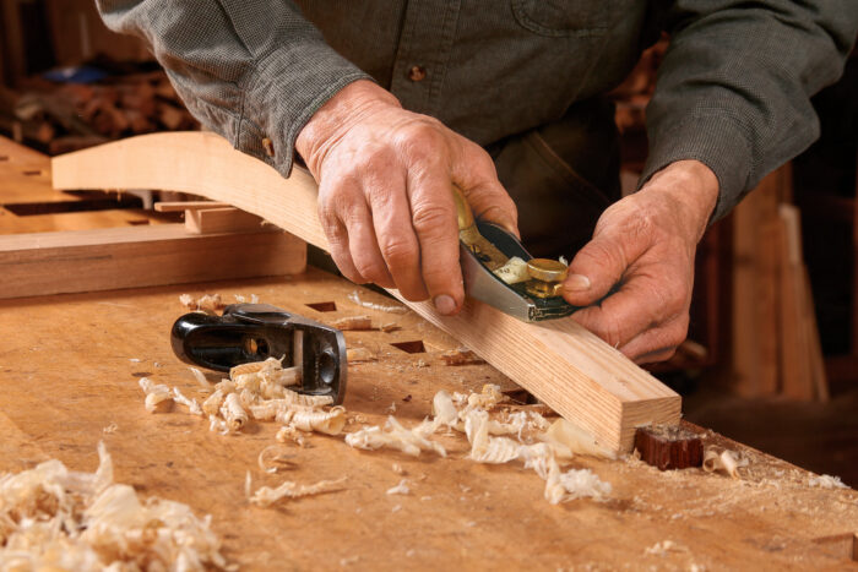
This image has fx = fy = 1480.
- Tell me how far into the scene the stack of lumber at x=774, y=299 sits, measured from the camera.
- Roughly 2.70 meters.
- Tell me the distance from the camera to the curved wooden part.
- I'd say 1.20 meters.
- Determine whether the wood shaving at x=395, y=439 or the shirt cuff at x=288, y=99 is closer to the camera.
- It's the wood shaving.
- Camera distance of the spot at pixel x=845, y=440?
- I'd estimate 2.61 meters.
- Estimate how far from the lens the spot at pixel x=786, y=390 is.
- Around 2.77 meters.
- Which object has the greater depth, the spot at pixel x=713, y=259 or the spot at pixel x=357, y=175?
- It would be the spot at pixel x=713, y=259.
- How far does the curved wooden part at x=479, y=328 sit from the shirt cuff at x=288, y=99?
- ~0.25 meters
